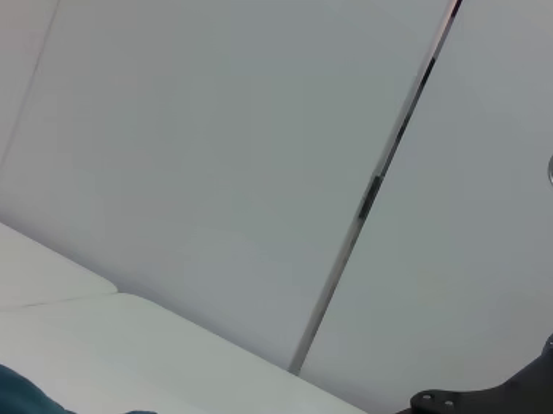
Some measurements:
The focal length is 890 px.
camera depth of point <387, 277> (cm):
84.1
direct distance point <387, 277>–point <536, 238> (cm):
13.5
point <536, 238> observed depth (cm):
80.4
